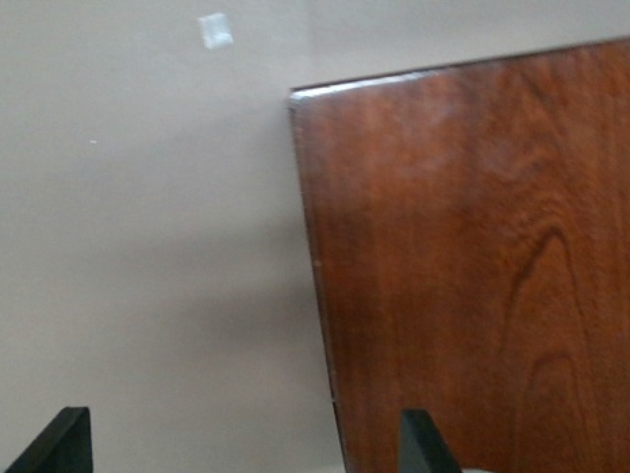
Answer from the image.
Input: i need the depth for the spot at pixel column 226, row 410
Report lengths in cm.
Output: 58.8 cm
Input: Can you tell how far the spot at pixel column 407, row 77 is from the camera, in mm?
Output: 320 mm
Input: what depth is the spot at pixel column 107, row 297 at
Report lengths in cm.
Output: 54.9 cm
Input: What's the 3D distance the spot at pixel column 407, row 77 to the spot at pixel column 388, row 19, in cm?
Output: 22.1 cm
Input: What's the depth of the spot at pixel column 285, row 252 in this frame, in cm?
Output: 55.3 cm
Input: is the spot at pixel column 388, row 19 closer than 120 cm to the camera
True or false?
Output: true
